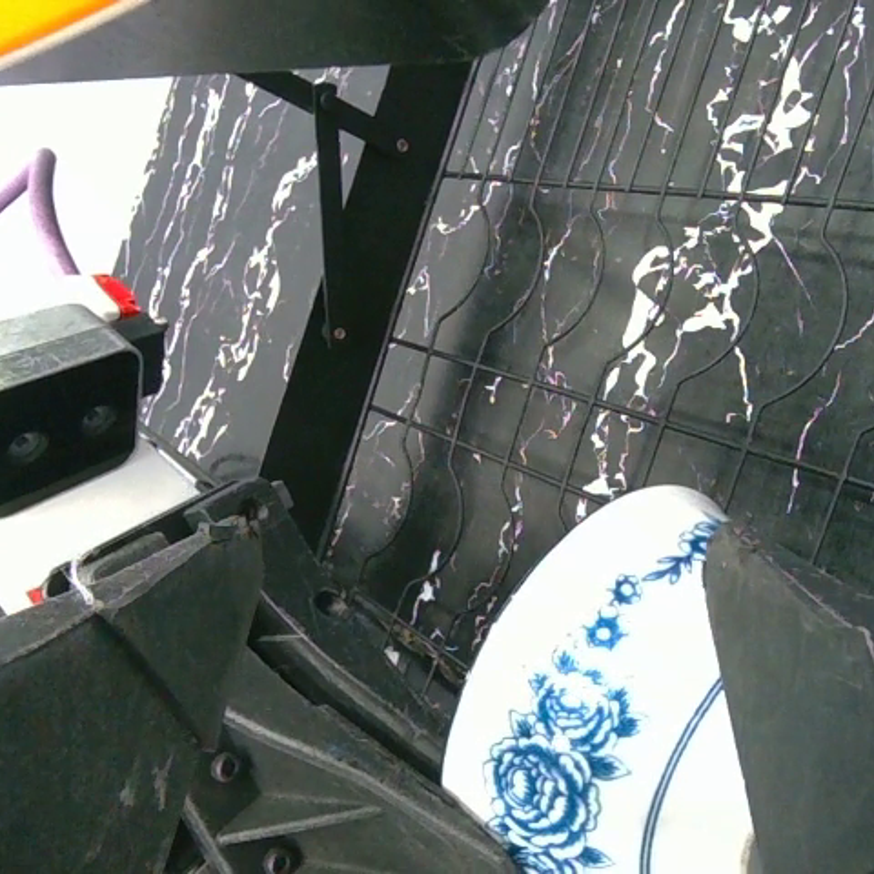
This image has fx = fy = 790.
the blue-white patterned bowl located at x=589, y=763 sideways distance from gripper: 0.022 meters right
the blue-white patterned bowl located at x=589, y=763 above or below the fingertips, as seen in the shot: below
